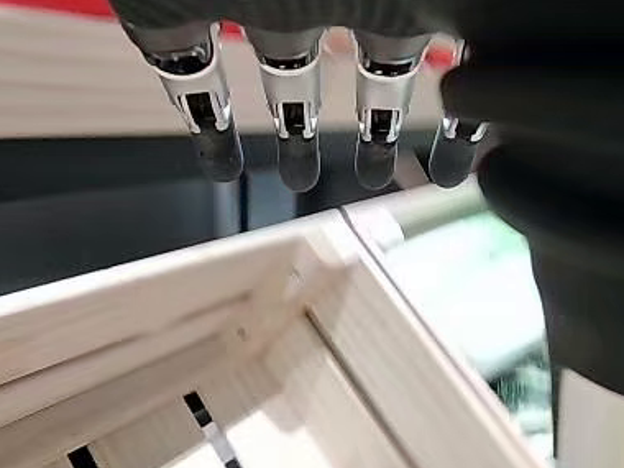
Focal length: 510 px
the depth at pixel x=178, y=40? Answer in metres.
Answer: Depth: 0.103 m.
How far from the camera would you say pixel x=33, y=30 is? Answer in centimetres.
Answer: Looks like 19.3 cm.
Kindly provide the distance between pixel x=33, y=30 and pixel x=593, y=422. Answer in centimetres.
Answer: It comes to 20.7 cm.
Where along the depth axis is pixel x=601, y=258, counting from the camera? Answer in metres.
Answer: Approximately 0.058 m.
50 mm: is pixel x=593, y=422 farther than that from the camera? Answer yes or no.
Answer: yes
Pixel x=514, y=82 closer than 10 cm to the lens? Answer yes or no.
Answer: yes
